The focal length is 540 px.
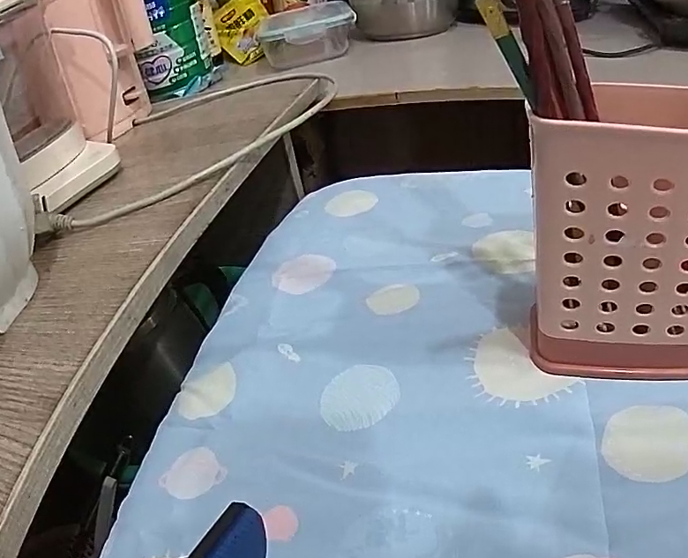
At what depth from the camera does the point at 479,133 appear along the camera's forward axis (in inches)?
27.80

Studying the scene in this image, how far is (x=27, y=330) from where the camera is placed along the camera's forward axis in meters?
0.330

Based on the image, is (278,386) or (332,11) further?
(332,11)

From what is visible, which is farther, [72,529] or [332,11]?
[332,11]

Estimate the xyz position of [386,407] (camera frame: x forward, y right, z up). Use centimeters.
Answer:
(28.9, 2.2, -7.0)

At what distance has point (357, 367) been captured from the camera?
31.9 centimetres

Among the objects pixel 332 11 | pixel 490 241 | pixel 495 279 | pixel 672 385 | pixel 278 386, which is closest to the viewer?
pixel 672 385

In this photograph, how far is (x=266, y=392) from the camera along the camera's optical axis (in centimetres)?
32.1

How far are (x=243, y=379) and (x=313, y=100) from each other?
0.366m

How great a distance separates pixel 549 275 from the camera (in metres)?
0.249

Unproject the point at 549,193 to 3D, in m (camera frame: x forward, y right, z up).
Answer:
(0.224, 0.088, 0.039)

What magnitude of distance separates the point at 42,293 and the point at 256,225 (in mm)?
355

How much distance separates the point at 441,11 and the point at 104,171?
22.65 inches

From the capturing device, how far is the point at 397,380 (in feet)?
0.994

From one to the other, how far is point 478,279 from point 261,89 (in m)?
0.396

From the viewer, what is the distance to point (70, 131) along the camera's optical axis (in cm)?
50.2

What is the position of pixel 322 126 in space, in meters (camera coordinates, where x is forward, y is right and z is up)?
(0.770, -0.038, 0.220)

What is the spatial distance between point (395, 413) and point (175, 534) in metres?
0.138

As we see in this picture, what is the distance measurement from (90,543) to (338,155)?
0.607 meters

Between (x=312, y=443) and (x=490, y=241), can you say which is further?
(x=490, y=241)

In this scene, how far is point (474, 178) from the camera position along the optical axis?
18.62 inches

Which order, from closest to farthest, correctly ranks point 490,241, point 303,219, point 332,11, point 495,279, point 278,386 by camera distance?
point 278,386 < point 495,279 < point 490,241 < point 303,219 < point 332,11

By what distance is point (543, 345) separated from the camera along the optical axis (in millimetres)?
279
